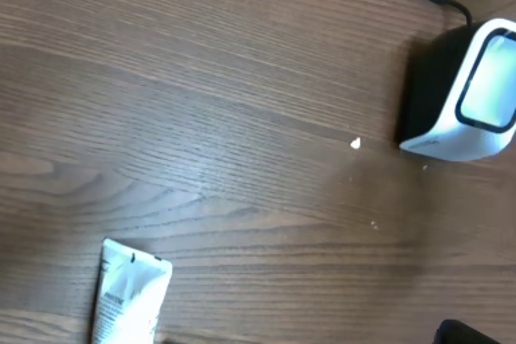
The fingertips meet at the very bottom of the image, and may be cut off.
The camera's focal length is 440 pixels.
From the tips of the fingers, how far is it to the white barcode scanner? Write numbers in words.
Forty centimetres
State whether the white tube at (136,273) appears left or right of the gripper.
Left
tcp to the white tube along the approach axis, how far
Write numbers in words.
Twenty centimetres
